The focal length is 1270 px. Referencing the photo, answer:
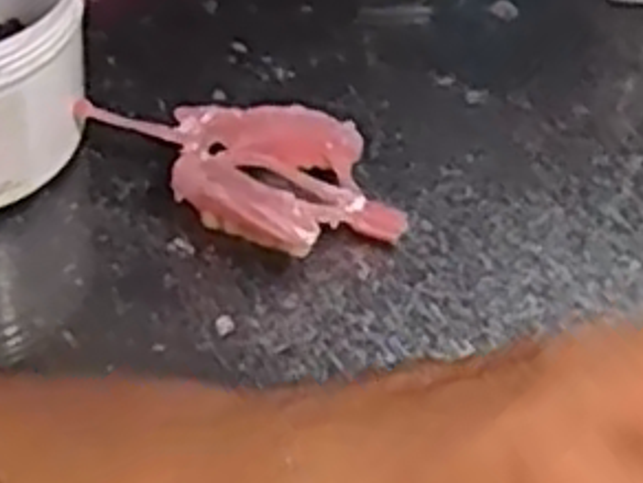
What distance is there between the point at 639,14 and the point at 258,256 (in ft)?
0.64

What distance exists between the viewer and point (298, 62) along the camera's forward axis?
43.8 cm

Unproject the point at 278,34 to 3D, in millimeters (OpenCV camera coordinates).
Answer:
(-15, -73, 446)

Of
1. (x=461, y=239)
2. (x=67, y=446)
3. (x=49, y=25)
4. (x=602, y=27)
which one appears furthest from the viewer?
(x=602, y=27)

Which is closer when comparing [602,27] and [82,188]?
[82,188]

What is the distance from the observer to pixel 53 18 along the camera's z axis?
340 mm

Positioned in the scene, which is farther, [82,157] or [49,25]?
[82,157]

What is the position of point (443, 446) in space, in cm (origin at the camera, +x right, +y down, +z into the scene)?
(1.9, 3.1, 19.7)

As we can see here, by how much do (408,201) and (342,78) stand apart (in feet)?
0.21

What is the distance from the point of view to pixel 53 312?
1.144 feet

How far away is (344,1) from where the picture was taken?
46.4 centimetres

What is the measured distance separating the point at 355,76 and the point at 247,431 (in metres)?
0.23

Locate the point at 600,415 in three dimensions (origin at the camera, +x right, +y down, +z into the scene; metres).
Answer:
(0.040, 0.025, 0.186)

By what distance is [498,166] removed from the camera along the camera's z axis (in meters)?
0.41

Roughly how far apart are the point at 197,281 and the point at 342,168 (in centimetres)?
5.9

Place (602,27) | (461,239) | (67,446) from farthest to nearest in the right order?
(602,27) > (461,239) > (67,446)

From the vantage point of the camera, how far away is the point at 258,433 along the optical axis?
21.6 centimetres

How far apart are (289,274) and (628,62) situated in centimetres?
16.3

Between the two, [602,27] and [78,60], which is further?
[602,27]

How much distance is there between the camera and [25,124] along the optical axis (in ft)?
1.17

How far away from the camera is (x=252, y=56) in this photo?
1.439 ft

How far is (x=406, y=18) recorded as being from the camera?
1.526 ft

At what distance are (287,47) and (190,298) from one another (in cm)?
12.3
